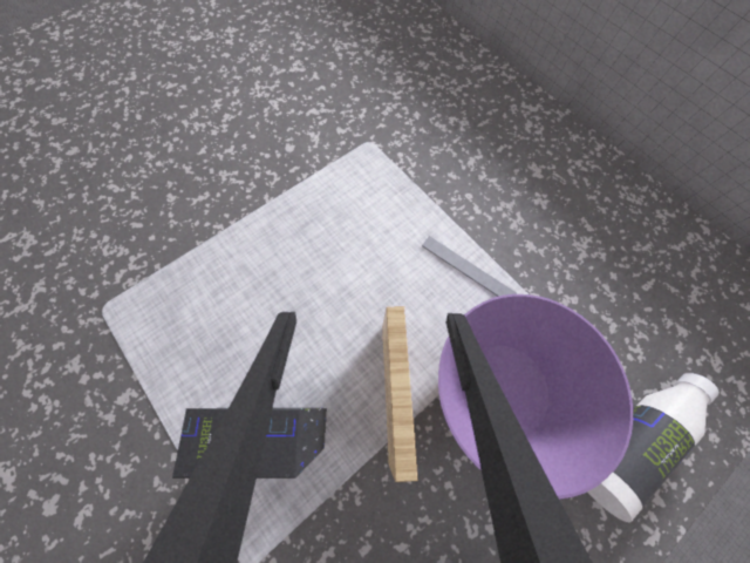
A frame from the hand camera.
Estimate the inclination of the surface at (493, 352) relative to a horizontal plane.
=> 2 degrees
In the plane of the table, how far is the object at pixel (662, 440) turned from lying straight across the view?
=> 37 degrees
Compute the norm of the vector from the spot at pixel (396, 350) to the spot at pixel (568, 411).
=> 0.197 m
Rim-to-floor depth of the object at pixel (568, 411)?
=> 0.067 m
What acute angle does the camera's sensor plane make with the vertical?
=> 69 degrees
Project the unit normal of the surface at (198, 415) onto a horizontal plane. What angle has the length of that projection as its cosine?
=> 88 degrees
